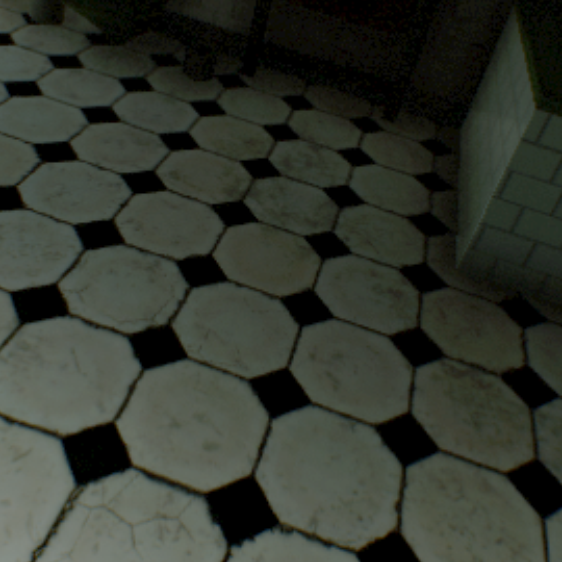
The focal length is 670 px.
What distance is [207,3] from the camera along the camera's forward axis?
385 cm

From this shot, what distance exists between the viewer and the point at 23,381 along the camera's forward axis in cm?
195

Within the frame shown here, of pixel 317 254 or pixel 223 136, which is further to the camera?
pixel 223 136

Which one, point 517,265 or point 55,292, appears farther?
point 517,265

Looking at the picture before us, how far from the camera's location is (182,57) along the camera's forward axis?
3.84 m

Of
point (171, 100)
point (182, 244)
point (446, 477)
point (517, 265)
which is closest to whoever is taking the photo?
point (446, 477)

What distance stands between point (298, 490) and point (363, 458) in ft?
0.77

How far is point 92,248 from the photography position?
7.95 feet

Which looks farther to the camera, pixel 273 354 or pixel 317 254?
pixel 317 254

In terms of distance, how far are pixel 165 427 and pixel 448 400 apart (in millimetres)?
941

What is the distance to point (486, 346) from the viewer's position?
8.31ft

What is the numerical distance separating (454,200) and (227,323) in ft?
5.04

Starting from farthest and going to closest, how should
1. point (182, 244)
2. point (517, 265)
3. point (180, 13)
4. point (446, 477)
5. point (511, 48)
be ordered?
point (180, 13) → point (511, 48) → point (517, 265) → point (182, 244) → point (446, 477)

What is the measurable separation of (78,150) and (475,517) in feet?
6.83

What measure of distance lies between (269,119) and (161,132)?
644mm

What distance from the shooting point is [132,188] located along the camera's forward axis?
275 centimetres

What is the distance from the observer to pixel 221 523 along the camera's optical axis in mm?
1789

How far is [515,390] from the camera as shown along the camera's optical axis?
7.86ft

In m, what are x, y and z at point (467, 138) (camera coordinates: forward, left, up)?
(3.60, -1.02, 0.80)

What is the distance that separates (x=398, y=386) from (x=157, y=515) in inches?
35.5

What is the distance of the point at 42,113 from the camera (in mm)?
3026

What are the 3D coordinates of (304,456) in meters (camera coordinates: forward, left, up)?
(1.99, -0.07, -0.49)

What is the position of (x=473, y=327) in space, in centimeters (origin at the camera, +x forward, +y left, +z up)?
(260, -73, -16)
